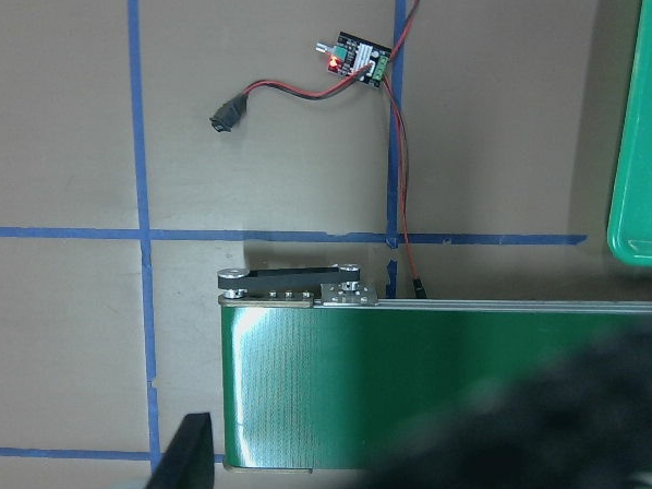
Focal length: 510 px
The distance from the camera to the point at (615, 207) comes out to 45.6cm.
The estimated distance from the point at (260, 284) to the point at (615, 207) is 32.5cm.
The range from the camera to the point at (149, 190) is 48.5cm.
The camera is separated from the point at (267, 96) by 46.6cm.
